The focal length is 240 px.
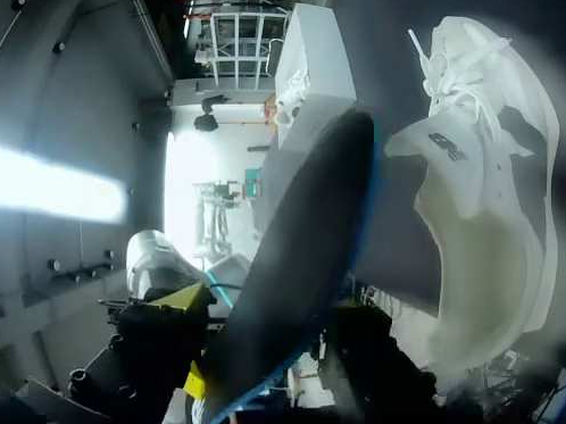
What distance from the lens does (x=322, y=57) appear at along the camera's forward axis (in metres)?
0.416

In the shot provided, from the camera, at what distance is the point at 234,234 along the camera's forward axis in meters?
4.598

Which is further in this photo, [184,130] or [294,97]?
[184,130]

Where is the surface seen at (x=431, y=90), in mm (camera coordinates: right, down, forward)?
(119, -91, 143)

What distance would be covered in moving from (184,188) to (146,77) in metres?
2.441

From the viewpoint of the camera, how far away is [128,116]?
3.330 meters

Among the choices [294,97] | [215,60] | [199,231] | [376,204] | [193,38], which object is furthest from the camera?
[193,38]

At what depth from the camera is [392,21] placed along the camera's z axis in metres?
0.255

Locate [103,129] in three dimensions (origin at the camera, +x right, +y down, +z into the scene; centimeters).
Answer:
(-260.3, -120.7, 265.1)

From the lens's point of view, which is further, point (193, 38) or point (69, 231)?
point (193, 38)

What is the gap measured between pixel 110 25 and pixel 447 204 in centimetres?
403.7

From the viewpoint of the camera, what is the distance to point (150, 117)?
4.205 meters

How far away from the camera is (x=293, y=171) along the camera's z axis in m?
1.026

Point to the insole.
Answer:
(299,254)

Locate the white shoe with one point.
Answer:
[492,209]

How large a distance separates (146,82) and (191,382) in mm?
5084

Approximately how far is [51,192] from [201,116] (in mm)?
3550

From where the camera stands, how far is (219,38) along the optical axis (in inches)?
133.59

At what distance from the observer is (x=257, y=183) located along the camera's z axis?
2849mm
